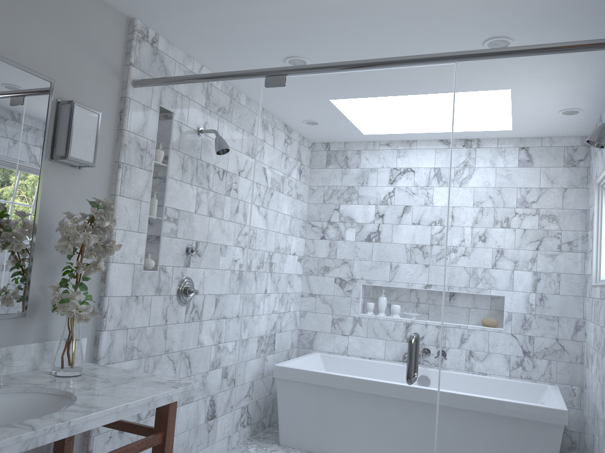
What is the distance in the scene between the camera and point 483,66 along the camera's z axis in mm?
6074

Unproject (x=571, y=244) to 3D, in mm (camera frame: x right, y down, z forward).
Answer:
(3106, 208, 6047)

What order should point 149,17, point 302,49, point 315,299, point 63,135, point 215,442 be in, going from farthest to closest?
point 315,299 > point 215,442 > point 302,49 > point 149,17 > point 63,135

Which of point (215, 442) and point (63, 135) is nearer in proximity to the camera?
point (63, 135)

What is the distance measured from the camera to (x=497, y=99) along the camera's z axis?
6.88 metres

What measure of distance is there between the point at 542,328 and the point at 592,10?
13.8 feet

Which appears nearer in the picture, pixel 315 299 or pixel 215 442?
pixel 215 442

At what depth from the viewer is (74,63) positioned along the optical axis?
2.30 m

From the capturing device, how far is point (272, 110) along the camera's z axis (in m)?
7.03

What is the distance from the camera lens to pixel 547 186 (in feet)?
21.0

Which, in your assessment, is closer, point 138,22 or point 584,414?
point 138,22

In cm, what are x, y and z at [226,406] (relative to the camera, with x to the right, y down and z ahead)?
(-73, 174, 506)

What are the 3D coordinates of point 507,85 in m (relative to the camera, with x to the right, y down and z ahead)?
(2.41, -1.66, 6.16)

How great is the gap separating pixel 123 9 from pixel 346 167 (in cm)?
486

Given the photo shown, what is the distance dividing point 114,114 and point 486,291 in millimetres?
4667

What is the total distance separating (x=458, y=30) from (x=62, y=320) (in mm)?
2236

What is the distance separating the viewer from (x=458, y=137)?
22.7 ft

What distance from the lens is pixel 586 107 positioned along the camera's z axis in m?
6.23

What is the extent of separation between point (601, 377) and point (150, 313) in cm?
424

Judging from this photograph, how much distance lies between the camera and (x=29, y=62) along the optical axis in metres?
2.09

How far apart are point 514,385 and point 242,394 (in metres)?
2.77

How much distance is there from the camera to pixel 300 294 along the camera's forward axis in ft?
21.0

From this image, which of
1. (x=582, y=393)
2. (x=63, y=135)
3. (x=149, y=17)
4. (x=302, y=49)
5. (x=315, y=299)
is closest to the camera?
(x=63, y=135)
